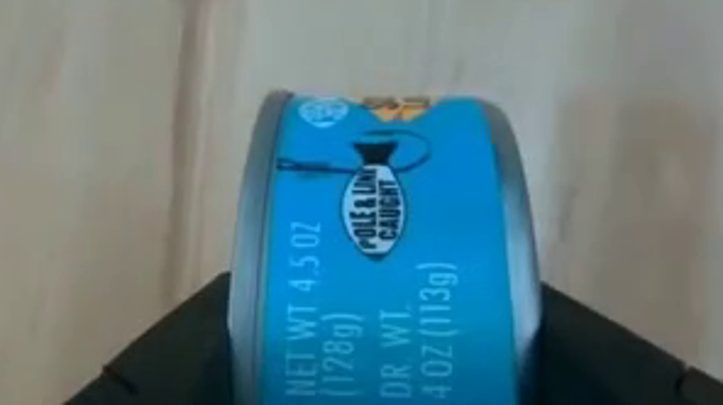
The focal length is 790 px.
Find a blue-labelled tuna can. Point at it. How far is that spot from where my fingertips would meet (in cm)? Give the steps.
Where the fingertips would meet: pixel (375, 299), depth ≈ 11.0 cm
Blue-labelled tuna can: pixel (384, 323), depth ≈ 8.4 cm
Ahead = object depth - fingertip depth = 8.4 - 11.0 = -2.6 cm
Right of the fingertips ≈ -0.1 cm
Down from the fingertips ≈ -0.2 cm
Distance = √(ahead² + right² + down²) = √((-2.6)² + (-0.1)² + (-0.2)²) = 2.6 cm
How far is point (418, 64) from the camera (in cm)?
21.6
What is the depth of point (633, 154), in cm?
21.0
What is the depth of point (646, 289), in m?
0.205
